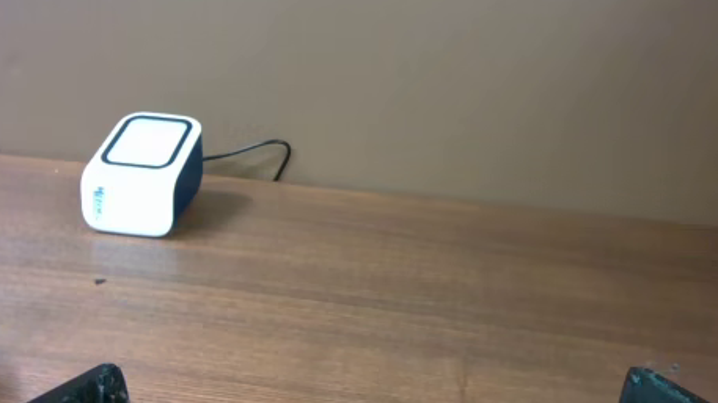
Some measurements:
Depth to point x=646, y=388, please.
Roughly 8 centimetres
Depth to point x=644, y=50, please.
Roughly 55 centimetres
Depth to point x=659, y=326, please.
Roughly 43 centimetres
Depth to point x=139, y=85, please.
Roughly 61 centimetres
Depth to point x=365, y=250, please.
Roughly 51 centimetres
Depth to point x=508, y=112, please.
Roughly 59 centimetres
